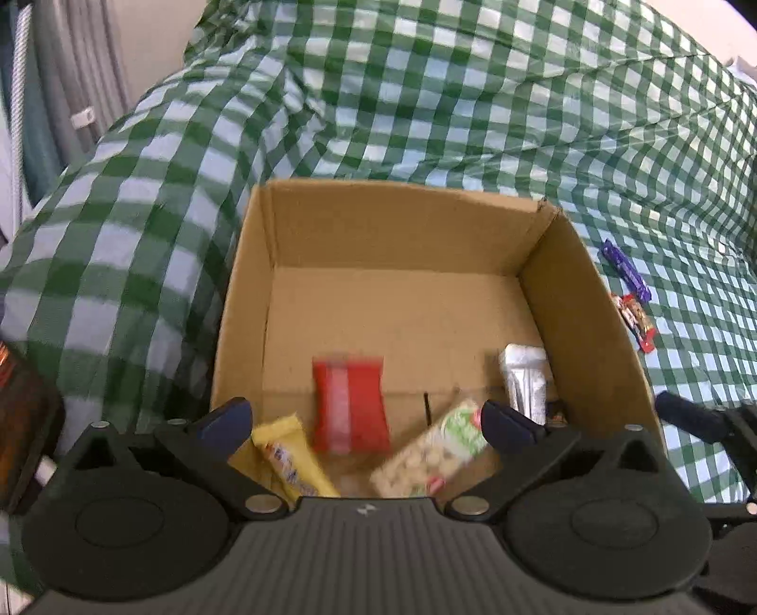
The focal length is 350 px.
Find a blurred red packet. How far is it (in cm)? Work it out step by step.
Pixel: (349, 407)
Endpoints: (350, 359), (351, 453)
Apparent span = sqrt((351 - 350)^2 + (453 - 359)^2) = 94 px
Physical span: about 7.4 cm
Depth = focal length * physical span / apparent span = 350 * 7.4 / 94 = 27.6 cm
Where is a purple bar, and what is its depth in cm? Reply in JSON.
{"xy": [625, 270], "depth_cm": 42.4}
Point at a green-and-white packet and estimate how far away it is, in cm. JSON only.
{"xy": [433, 450], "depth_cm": 23.3}
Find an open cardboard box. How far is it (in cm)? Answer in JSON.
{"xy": [398, 223], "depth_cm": 30.7}
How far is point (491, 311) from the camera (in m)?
0.340
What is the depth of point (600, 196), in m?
0.524
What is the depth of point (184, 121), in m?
0.256
